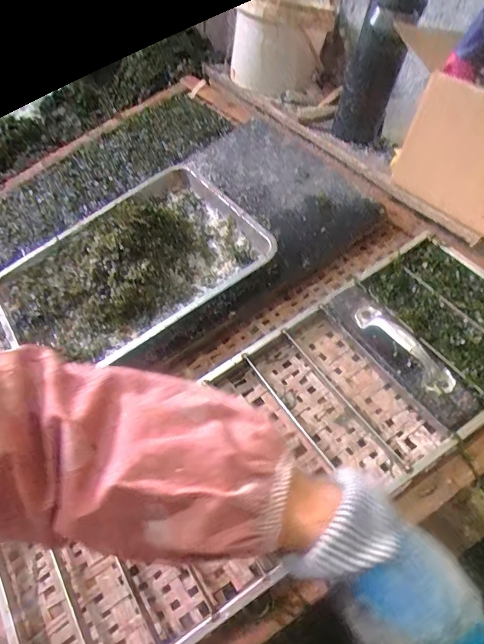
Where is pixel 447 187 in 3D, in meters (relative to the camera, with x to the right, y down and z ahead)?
(0.295, -0.191, 0.643)

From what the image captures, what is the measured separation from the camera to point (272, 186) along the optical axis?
734 mm

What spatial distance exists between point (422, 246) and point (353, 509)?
484 millimetres

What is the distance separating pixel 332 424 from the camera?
0.523 m

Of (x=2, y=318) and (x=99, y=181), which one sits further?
(x=99, y=181)

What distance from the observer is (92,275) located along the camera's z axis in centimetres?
63.4

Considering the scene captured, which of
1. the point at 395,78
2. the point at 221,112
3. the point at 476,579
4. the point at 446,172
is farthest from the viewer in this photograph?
the point at 221,112

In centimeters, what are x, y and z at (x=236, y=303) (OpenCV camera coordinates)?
(-0.8, -2.6, 62.0)

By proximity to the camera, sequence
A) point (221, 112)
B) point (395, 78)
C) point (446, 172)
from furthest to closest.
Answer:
point (221, 112), point (395, 78), point (446, 172)

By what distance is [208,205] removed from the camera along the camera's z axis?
2.360 feet

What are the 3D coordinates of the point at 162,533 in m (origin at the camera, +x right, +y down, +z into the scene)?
(-0.045, 0.119, 0.235)

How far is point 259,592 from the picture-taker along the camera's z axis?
41.4 centimetres

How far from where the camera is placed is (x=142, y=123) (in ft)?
2.864

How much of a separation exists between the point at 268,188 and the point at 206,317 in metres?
0.267

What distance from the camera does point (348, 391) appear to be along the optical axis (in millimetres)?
543

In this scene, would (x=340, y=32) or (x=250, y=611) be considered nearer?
(x=250, y=611)

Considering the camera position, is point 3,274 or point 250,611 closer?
point 250,611

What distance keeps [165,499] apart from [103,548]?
0.205 feet

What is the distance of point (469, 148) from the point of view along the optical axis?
0.609 m

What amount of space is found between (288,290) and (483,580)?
471 millimetres

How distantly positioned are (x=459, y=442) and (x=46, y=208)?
2.557 feet

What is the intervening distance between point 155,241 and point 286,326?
0.771 feet

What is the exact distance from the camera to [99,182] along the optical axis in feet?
2.742
